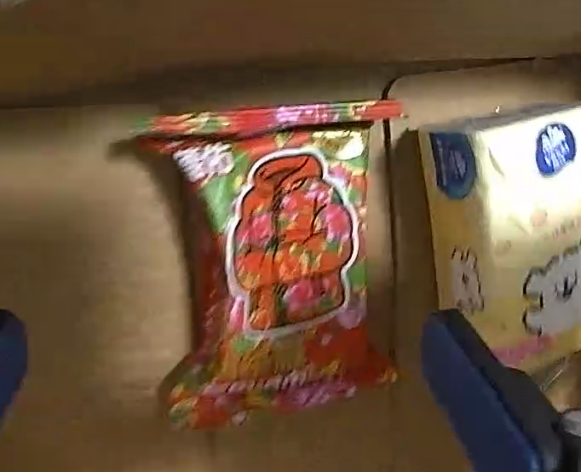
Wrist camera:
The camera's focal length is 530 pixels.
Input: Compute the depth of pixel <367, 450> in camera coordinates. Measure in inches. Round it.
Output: 9 inches
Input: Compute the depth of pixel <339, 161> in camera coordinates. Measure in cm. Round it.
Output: 18 centimeters
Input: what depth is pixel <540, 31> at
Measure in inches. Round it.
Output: 6 inches
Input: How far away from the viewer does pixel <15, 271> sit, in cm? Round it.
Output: 18 centimeters
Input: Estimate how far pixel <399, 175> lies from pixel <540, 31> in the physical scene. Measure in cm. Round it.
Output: 8 centimeters
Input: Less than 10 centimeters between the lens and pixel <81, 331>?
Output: no
